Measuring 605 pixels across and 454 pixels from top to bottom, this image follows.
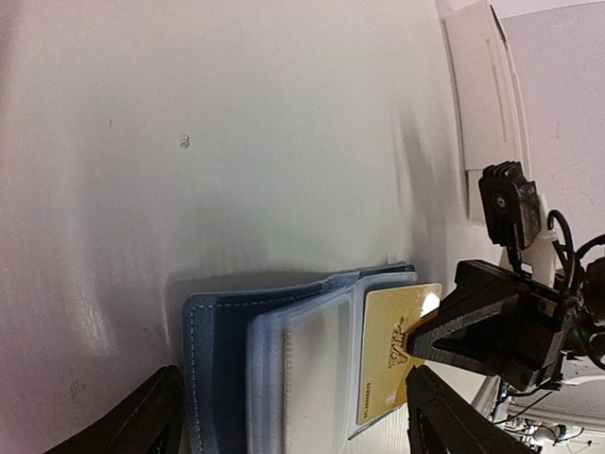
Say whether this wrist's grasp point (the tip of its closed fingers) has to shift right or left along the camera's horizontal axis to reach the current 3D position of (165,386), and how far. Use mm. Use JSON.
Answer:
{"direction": "left", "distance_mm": 38}

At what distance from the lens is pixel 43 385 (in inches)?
2.67

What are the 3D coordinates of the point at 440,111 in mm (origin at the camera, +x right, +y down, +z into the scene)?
(128, -97, 253)

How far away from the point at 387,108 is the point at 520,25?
754mm

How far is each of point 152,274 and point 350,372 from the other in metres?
0.10

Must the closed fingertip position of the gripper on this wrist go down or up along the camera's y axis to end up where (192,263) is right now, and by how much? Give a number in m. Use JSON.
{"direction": "up", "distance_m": 0.039}

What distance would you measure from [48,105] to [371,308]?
0.16m

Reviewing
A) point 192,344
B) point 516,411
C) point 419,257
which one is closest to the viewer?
point 192,344

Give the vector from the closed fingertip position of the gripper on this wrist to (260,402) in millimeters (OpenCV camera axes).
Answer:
(-11, 10, 7)

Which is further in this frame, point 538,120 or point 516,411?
point 516,411

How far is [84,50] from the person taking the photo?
0.08 metres

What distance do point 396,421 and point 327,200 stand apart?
18.4 cm

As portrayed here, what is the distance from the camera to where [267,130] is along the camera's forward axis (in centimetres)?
12.6

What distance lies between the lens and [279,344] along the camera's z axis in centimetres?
10.5

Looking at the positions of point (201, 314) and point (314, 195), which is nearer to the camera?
point (201, 314)

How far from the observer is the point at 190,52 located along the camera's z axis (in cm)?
10.2

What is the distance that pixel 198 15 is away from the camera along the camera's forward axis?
103mm

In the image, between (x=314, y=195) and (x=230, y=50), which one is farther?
(x=314, y=195)

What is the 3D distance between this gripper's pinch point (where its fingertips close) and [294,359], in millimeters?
21

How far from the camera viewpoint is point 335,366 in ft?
0.44

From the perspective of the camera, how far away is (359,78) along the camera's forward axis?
171 mm

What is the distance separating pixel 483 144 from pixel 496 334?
0.19 m

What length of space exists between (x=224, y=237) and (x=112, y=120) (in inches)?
2.20

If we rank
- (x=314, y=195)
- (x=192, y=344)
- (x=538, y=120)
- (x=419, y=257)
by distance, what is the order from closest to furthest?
1. (x=192, y=344)
2. (x=314, y=195)
3. (x=419, y=257)
4. (x=538, y=120)

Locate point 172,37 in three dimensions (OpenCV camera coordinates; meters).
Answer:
(-0.043, -0.066, 0.097)

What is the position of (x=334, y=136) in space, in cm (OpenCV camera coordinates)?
(2.0, -4.2, 15.4)

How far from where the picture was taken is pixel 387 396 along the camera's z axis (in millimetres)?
169
